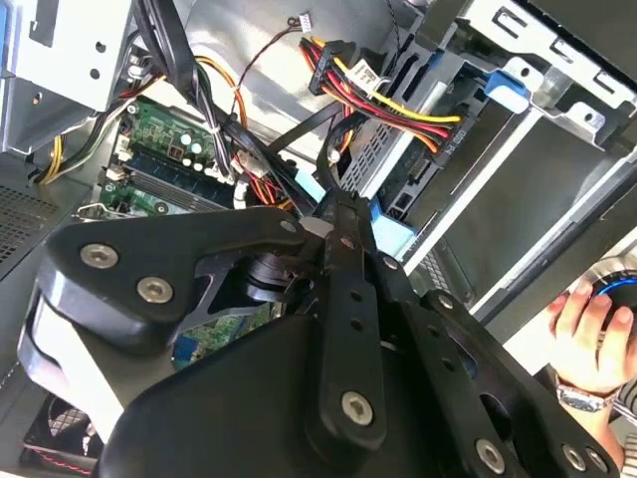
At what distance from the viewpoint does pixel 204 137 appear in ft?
1.001

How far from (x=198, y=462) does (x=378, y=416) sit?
2.8 cm

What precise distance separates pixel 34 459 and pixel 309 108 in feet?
1.072

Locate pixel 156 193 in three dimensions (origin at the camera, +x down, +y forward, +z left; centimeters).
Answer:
(-3.5, 32.1, 13.0)

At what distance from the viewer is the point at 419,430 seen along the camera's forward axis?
72mm

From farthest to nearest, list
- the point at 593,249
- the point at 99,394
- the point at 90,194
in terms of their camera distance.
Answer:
the point at 90,194
the point at 593,249
the point at 99,394

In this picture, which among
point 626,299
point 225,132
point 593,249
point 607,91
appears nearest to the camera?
point 607,91

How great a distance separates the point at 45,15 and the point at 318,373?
0.149m

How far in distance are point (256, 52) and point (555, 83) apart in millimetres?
204

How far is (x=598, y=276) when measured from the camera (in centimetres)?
39.7

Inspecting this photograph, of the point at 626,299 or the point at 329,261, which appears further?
the point at 626,299

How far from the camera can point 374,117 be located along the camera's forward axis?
6.65 inches

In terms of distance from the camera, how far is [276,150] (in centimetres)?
28.0

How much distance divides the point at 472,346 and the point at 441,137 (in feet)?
0.301

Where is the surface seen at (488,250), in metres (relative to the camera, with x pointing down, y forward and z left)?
(0.008, 0.247, -0.108)

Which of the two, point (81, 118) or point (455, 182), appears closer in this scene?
point (455, 182)

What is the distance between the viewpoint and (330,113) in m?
0.265

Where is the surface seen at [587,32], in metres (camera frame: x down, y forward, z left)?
(-0.067, 0.128, -0.089)

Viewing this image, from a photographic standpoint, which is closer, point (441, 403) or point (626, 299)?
point (441, 403)

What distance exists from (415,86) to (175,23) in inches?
4.45

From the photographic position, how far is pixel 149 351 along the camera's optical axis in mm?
68

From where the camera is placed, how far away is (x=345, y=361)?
7.1 cm

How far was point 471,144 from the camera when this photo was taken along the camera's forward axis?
0.170 meters
